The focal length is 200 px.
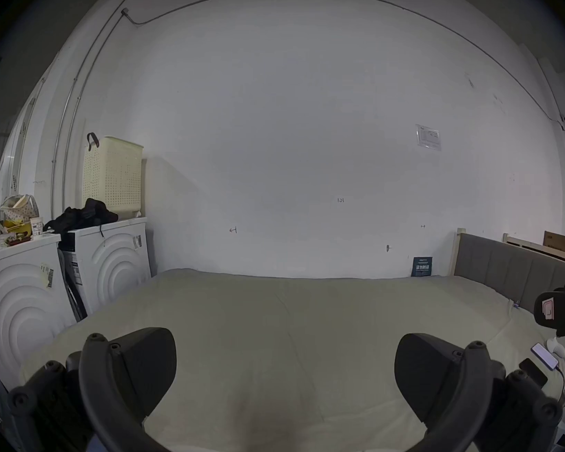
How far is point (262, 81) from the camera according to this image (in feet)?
3.594

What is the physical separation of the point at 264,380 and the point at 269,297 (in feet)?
1.581

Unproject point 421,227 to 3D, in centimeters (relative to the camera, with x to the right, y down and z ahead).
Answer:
(93.7, -0.6, 111.1)

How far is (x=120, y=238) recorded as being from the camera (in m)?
0.856

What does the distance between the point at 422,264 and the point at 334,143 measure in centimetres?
102.4

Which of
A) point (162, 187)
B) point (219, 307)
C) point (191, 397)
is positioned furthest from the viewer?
point (162, 187)

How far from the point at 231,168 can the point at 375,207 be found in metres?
0.921

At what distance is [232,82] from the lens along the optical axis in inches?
43.66

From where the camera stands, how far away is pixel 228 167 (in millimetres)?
1167

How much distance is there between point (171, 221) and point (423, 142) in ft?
6.013

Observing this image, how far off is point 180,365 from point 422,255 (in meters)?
1.465

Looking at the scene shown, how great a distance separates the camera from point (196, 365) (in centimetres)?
39.9

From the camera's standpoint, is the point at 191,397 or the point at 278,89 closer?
the point at 191,397

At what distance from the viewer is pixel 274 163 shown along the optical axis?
1145 millimetres

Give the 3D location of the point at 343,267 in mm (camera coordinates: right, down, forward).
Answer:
(382, 258, 1169)

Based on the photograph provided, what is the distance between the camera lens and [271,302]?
0.804 m

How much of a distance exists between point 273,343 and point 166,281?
0.757m

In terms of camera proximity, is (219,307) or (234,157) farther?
(234,157)

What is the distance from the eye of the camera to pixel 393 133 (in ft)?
3.496

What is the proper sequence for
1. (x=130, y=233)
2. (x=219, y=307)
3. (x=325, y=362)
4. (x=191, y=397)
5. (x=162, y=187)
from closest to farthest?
(x=191, y=397), (x=325, y=362), (x=219, y=307), (x=130, y=233), (x=162, y=187)

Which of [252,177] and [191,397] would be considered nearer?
[191,397]

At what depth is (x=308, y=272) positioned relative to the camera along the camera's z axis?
118.5cm

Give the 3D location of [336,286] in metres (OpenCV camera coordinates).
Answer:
(0.290, 0.325, 0.997)
